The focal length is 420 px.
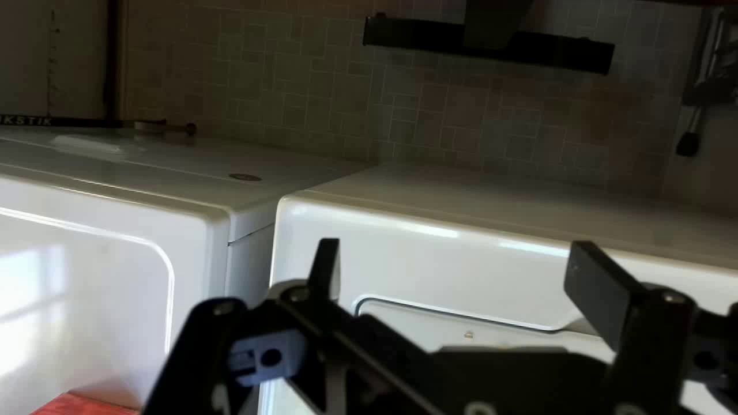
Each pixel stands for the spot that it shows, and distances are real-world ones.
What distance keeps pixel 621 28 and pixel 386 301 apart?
1.170 m

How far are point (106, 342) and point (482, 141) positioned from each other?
1069 mm

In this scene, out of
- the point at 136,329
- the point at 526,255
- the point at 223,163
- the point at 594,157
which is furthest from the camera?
the point at 594,157

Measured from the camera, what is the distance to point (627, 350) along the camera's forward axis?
3.46 inches

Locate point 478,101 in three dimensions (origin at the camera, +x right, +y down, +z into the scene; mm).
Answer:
(312, -317, 1246)

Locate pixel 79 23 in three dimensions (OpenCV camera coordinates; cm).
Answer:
(-90.7, -57.5, 131.2)

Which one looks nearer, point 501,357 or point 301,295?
point 501,357

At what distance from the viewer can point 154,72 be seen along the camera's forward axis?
1422 mm

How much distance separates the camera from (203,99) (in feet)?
4.599

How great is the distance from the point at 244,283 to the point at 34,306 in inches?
8.88

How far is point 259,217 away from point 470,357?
0.428 m

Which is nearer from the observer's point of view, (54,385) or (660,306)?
(660,306)

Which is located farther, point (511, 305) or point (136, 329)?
point (136, 329)

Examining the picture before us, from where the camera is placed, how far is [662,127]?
1.164m

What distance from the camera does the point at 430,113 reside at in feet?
4.189

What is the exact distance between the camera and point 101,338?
0.451 m

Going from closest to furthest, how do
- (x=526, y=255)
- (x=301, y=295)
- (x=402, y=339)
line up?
(x=402, y=339) → (x=301, y=295) → (x=526, y=255)

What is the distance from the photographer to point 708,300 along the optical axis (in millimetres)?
338

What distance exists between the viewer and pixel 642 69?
1.158 meters

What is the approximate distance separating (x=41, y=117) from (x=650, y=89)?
1.483m

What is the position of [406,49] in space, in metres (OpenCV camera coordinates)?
(0.101, -0.477, 1.263)

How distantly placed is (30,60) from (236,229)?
1.183m

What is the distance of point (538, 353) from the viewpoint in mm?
97
